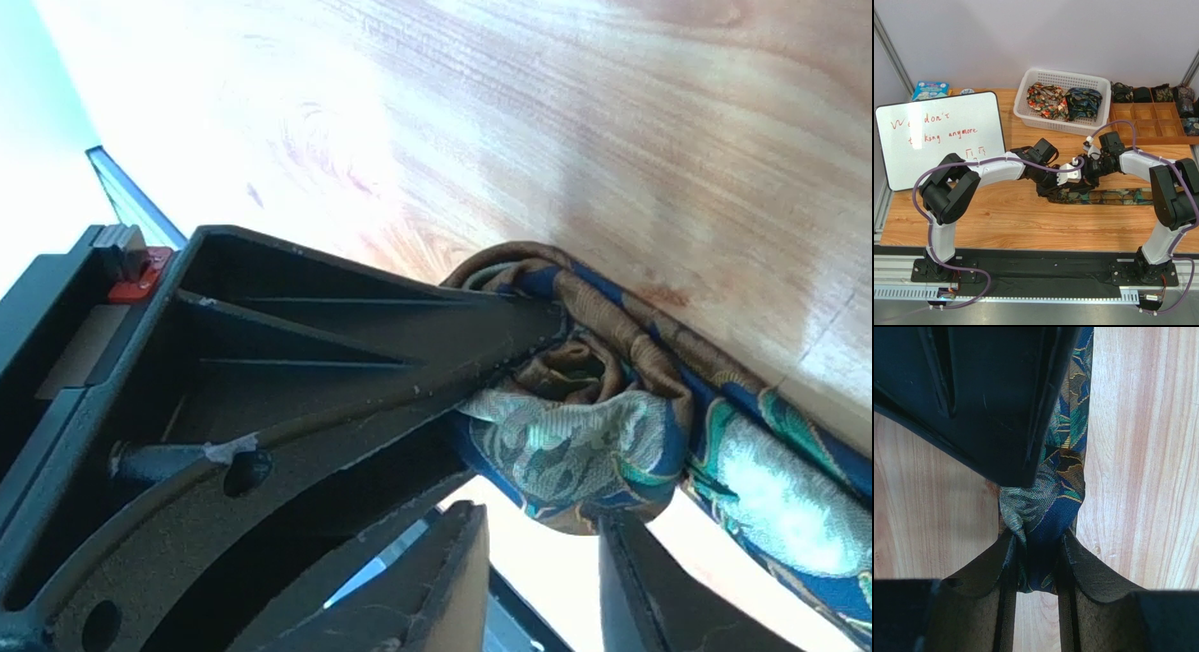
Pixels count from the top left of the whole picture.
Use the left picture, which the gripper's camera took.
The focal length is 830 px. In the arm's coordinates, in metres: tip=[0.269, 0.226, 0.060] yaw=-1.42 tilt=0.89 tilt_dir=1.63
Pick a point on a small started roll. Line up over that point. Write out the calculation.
Small started roll: at (579, 436)
Spot straight below the gripper: (655, 439)
Error right in the picture ≈ -0.010 m
Error up in the picture ≈ 0.001 m
Picture right, in the arm's axes = (cos(yaw), sin(yaw)) = (cos(-1.42), sin(-1.42)) = (0.150, -0.989)
Picture up, in the arm's axes = (-sin(yaw), cos(yaw)) = (0.989, 0.150)
Move = error right × picture right + error up × picture up = -0.010 × (0.150, -0.989) + 0.001 × (0.989, 0.150) = (-0.001, 0.010) m
Goal = tip + move = (0.269, 0.226) + (-0.001, 0.010) = (0.268, 0.236) m
Distance to move = √((-0.001)² + 0.010²) = 0.010 m
Lined up before moving (within 0.02 m)? 0.010 < 0.02, so yes
